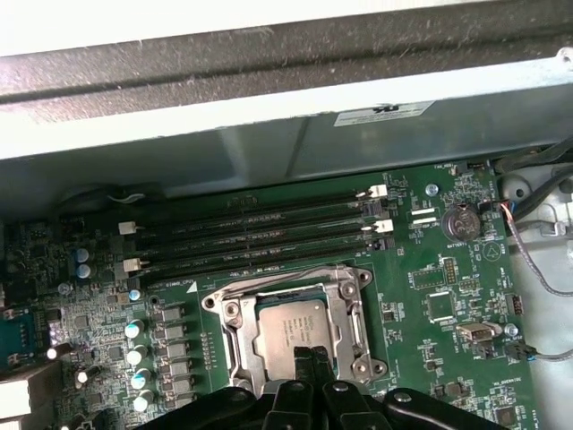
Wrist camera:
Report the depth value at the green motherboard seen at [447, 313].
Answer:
8.6 in
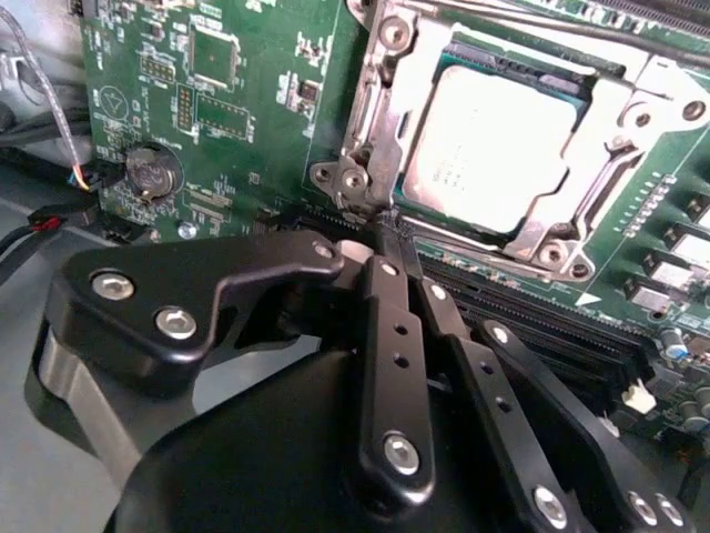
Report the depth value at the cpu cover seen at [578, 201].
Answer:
5.2 in
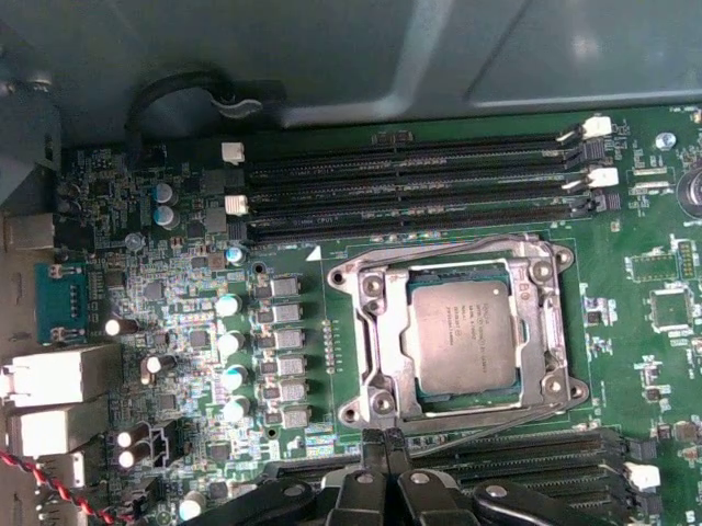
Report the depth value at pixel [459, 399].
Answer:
6.9 in
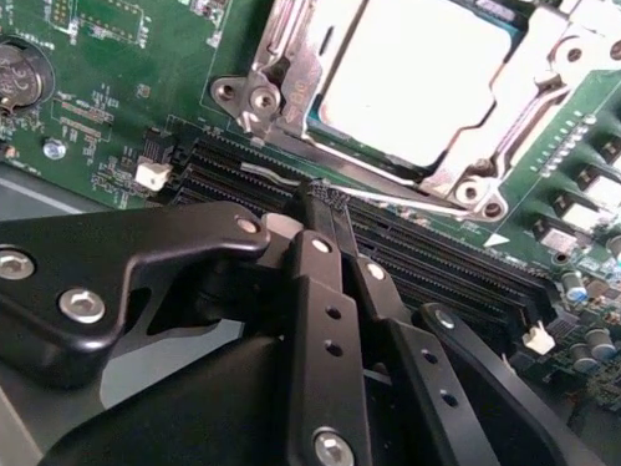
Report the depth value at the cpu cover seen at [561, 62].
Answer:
5.2 in
